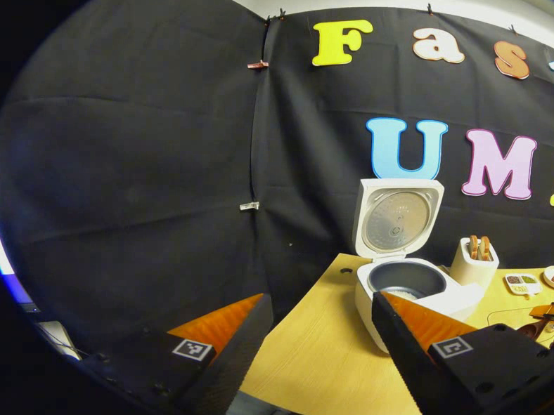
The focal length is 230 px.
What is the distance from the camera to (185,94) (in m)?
0.640

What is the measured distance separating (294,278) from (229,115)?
3.050 ft

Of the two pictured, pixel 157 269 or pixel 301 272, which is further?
pixel 301 272

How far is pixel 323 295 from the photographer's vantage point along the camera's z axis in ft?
2.176

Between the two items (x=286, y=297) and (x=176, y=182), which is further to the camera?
(x=286, y=297)

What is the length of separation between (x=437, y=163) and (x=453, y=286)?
553mm

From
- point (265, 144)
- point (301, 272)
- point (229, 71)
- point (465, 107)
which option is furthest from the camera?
point (301, 272)

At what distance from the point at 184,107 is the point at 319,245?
85.8 cm

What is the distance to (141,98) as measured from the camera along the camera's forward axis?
0.515 meters

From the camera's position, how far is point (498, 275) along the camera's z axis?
1.686ft

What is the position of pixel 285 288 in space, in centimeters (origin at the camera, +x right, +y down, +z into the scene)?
(2.9, 48.2, 111.5)

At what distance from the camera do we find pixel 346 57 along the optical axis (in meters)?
0.738

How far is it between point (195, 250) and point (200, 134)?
0.466m

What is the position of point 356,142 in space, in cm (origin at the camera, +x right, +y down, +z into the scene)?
(31.2, -29.5, 82.6)

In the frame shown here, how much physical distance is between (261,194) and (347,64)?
0.779m

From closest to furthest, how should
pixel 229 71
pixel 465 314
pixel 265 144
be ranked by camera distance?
pixel 465 314
pixel 229 71
pixel 265 144

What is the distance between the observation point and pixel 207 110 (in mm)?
739

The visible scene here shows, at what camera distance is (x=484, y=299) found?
1.412 ft

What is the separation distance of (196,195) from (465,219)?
41.24 inches

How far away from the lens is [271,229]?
106.9cm

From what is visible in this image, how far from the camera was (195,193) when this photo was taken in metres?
0.758

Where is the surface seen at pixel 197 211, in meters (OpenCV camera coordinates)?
(-0.285, 0.020, 0.773)

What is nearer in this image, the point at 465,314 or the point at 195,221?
the point at 465,314
